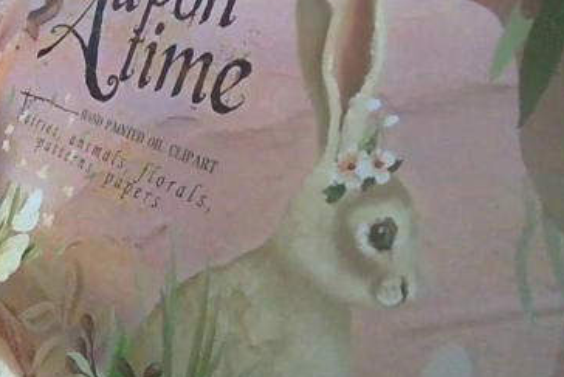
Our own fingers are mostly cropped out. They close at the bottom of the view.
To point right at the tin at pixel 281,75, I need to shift 0 cm to the right and 4 cm up.
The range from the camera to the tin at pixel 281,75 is 10 cm.
